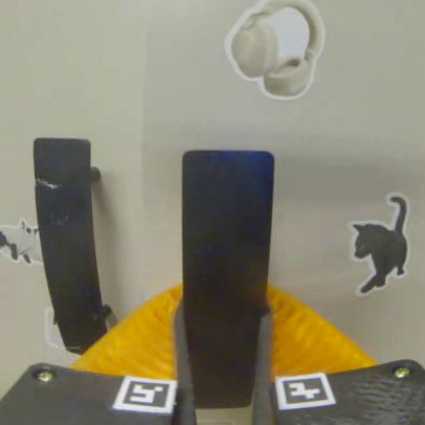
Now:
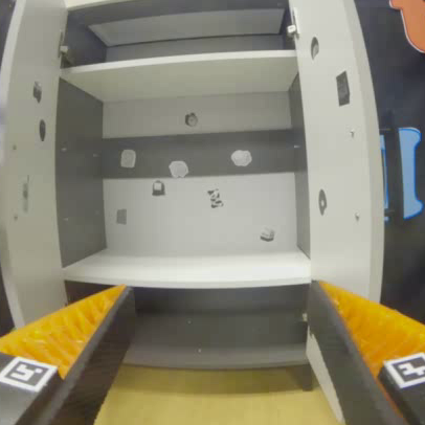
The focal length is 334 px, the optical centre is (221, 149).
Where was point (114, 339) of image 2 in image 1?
on the gripper
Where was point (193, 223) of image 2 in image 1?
hidden
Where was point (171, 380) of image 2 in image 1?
hidden
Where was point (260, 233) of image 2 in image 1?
hidden
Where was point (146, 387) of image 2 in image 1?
hidden
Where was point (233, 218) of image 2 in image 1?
hidden
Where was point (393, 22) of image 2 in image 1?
out of view
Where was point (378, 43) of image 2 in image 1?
out of view
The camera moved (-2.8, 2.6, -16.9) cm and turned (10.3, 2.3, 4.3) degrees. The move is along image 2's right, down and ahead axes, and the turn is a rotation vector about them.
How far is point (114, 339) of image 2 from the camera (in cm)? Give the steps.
Match in image 1: it moves with the camera, so can't triangulate
Estimated depth ≈ 10.9 cm
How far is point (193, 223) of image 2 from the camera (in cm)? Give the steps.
Match in image 1: hidden, so can't triangulate
Estimated depth ≈ 75.2 cm
